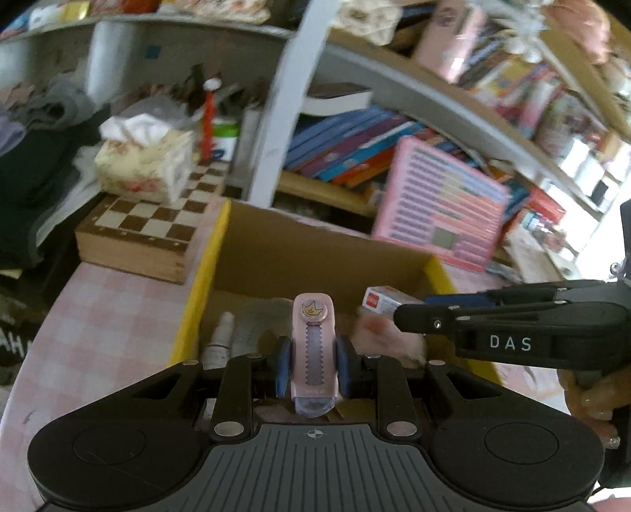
Camera-to-surface at <137, 164> range? Reply in plain English.
The surface at <137, 164> sits 0.287 meters from the camera.
Is the pink checked cloth at <103, 315> more than 0.52 meters from where the picture was taken?
Nope.
What's the camera depth reading for the surface at <212, 234>? Reply in plain English.
The camera is separated from the surface at <212, 234> by 0.216 meters.
Give the depth of the pink utility knife at <314, 343> relative to the camera. Reply in plain English.
Measured from the camera, the pink utility knife at <314, 343> is 0.125 meters away.
Give me the direct distance from the staple box at <385, 300> to the surface at <83, 204>. Reply in plain English.
The direct distance between the staple box at <385, 300> and the surface at <83, 204> works out to 0.384 meters.
The surface at <356, 99> is how far from the camera? Reply in plain English.
Along the camera's viewing axis, the surface at <356, 99> is 0.447 meters out.
